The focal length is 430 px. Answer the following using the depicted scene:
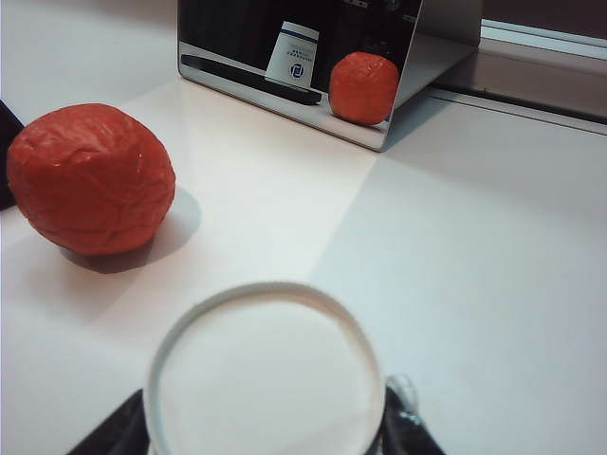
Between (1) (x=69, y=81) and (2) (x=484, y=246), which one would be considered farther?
(1) (x=69, y=81)

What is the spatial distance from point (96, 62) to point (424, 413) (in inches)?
15.34

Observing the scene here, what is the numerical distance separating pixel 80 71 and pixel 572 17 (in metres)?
0.455

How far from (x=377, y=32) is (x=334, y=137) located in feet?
0.249

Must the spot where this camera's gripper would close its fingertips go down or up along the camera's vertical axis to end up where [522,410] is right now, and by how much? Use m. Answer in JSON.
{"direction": "down", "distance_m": 0.039}

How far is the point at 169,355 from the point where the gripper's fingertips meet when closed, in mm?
24

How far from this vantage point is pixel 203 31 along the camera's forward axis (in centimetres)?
34.5

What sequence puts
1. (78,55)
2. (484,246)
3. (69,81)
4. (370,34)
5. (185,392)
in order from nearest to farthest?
(185,392) < (484,246) < (370,34) < (69,81) < (78,55)

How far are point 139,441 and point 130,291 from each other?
0.140 meters

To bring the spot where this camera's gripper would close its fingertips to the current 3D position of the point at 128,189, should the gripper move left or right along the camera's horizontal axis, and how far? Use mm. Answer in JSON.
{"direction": "left", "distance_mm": 73}

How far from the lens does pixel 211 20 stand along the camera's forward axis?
0.338 metres

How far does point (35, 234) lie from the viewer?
0.787ft

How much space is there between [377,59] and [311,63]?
0.052 metres

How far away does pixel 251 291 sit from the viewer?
11.0 cm

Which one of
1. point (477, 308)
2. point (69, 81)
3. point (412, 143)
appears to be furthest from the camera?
point (69, 81)

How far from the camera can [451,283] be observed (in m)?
0.224

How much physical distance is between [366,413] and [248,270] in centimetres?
14.5

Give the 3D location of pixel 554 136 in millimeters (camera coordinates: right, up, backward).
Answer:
(184, 68, -326)

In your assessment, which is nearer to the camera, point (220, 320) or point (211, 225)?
point (220, 320)

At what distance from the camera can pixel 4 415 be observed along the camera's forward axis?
0.170m

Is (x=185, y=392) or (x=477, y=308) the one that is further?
(x=477, y=308)

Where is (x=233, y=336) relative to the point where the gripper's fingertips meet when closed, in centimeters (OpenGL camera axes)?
(-0.9, 1.1, -0.6)

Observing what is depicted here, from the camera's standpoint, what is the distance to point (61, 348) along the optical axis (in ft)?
0.630

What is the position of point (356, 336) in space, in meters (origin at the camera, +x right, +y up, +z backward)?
(0.011, -0.026, -0.102)

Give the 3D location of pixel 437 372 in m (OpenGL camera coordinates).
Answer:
(0.056, -0.064, -0.189)

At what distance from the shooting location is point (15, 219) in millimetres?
248

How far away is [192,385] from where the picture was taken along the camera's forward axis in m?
0.093
